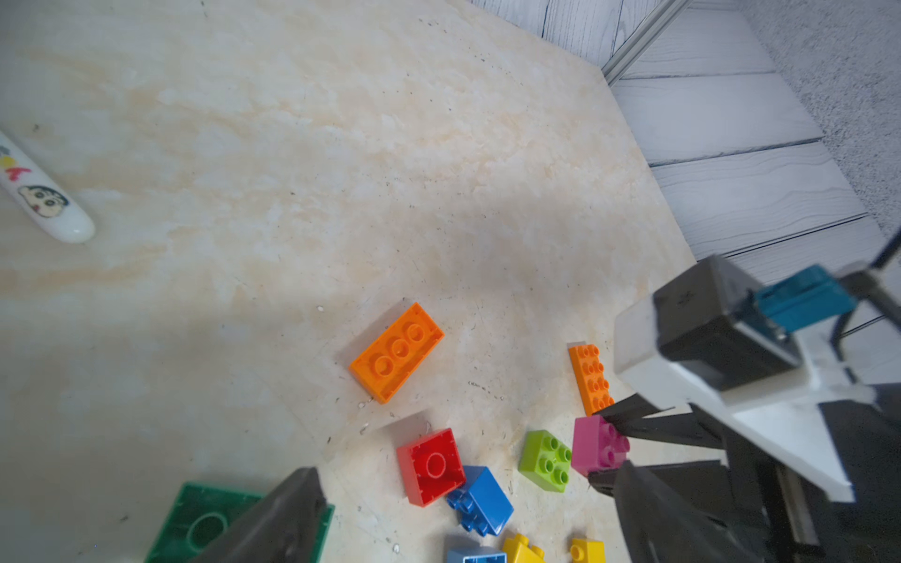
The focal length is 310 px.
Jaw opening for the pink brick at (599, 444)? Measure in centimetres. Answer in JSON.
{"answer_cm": 3.3}

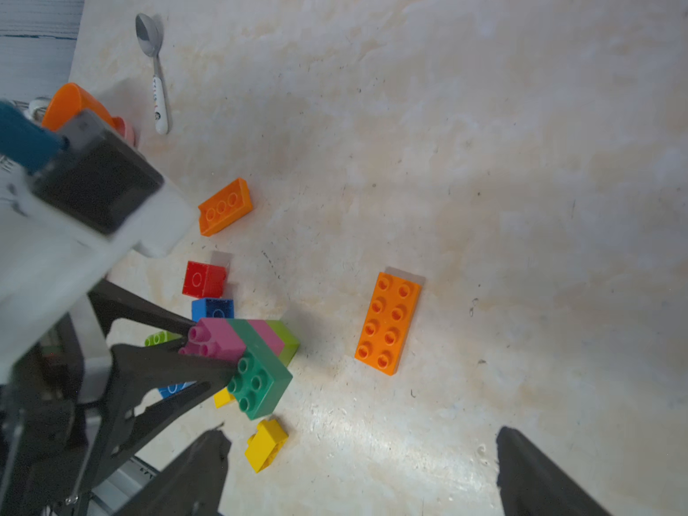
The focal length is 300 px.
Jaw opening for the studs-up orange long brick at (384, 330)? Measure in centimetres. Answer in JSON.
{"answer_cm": 3.1}

